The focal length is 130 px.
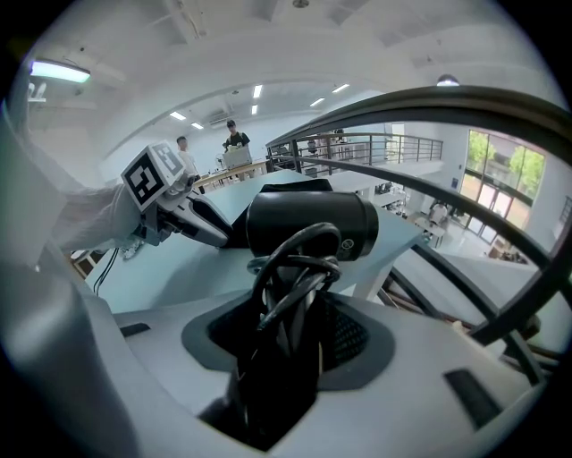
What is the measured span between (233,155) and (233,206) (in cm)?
183.1

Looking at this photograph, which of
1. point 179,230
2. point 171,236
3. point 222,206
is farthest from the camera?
point 222,206

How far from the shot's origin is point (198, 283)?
0.560 feet

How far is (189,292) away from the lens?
158mm

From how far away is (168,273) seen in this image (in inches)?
7.71

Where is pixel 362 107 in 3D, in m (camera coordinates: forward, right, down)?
(0.304, 0.231, -0.362)

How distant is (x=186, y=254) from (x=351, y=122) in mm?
628

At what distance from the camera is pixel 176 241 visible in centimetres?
29.3

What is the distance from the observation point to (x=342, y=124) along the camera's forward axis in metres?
0.435

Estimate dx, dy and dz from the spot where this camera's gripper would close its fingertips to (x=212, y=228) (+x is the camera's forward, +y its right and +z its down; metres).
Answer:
(0.097, -0.114, -0.048)

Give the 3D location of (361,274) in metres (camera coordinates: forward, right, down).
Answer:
(0.149, 0.092, 0.060)

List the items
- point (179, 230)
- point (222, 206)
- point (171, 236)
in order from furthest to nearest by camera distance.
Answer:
point (222, 206), point (171, 236), point (179, 230)

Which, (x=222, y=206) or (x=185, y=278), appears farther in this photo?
(x=222, y=206)

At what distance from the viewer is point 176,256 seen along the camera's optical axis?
0.236 metres

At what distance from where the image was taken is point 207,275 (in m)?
0.183

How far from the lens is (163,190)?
133mm

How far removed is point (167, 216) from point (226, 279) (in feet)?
0.427

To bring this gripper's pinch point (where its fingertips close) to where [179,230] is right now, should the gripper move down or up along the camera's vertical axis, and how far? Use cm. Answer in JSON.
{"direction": "up", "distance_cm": 4.6}

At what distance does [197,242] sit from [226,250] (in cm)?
9.8

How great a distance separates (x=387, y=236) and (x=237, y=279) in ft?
0.753

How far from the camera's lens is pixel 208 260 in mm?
210

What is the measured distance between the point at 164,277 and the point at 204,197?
17.0 centimetres

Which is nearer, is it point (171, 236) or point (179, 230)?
point (179, 230)

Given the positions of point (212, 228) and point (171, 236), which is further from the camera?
point (171, 236)

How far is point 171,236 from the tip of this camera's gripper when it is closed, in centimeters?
39.1

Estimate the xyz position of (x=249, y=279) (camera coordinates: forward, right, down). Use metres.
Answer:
(0.165, -0.048, 0.070)
